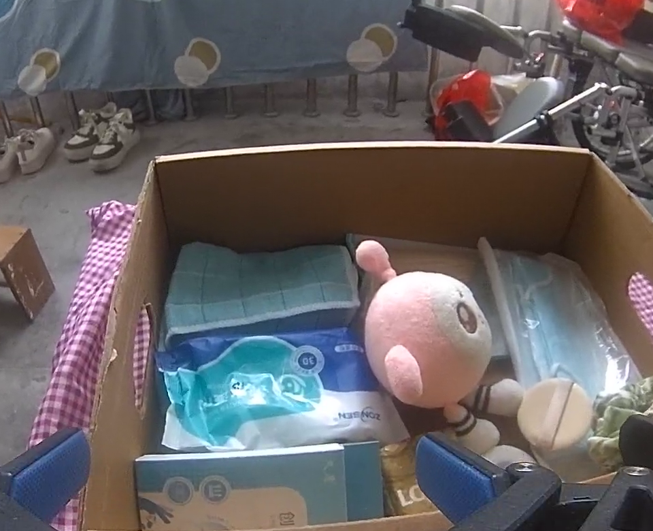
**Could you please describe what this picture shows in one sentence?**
An open cardboard box holding a pink plush toy, a folded towel, a pack of wipes and other small items sits in front of a robot gripper, with shoes and a parked two-wheeler in the background.

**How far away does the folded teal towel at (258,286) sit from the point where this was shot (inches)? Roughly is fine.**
14 inches.

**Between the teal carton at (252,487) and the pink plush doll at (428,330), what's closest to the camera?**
The teal carton.

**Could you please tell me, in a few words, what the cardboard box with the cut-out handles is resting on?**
A pink-and-white checkered cloth

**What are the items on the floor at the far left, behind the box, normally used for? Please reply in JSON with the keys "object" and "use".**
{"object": "shoes", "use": "worn on the feet for walking and protection"}

